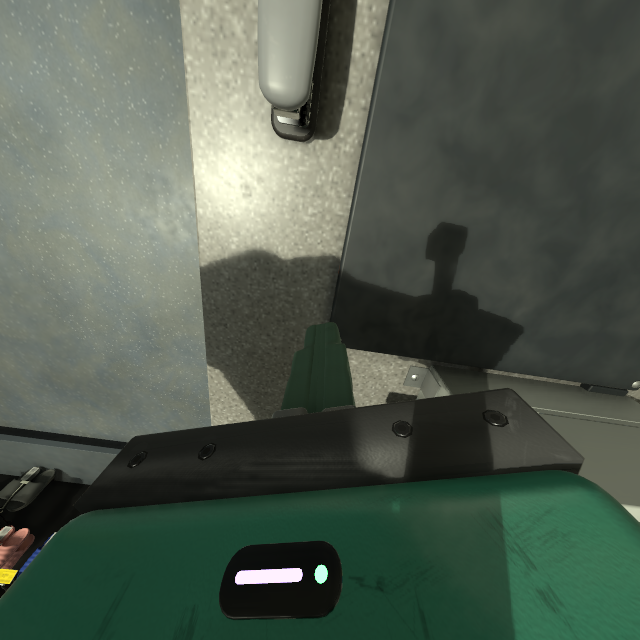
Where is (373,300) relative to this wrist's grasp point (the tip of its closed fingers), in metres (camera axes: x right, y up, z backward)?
(0.055, 0.032, -0.095)

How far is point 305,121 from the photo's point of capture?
0.19 m

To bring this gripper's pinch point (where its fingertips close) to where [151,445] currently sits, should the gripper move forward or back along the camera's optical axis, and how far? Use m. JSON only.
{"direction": "back", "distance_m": 0.086}

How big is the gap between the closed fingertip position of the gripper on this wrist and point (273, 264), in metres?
0.13

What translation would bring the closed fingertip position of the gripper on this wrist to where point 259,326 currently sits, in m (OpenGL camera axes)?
(-0.077, 0.003, -0.127)

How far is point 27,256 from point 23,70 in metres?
0.79

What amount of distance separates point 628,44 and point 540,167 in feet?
0.26

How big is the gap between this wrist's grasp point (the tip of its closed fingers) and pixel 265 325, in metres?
0.14

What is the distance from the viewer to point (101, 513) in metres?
0.05

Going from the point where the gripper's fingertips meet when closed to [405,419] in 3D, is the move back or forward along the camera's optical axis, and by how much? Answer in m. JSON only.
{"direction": "back", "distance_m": 0.096}

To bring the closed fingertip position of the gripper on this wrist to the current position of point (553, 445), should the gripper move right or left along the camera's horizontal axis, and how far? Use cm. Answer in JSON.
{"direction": "right", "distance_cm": 4.3}

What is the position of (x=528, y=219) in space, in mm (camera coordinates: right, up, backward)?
(191, 92, -209)

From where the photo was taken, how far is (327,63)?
17.8cm

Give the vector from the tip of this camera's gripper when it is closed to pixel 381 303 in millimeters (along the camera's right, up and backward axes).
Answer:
(64, 29, -96)

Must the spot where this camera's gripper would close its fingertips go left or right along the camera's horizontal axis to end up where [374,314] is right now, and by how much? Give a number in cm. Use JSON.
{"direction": "right", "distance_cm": 5.8}

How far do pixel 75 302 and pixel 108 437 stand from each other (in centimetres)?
114.7

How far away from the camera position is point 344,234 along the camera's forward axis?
0.23 metres

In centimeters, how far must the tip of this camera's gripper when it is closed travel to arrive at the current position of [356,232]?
12.0

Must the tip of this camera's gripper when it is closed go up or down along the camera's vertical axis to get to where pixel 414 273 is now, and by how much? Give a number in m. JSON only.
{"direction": "up", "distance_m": 0.059}

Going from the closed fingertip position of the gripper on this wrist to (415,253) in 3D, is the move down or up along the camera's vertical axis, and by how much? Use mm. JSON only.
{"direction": "up", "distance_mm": 77}
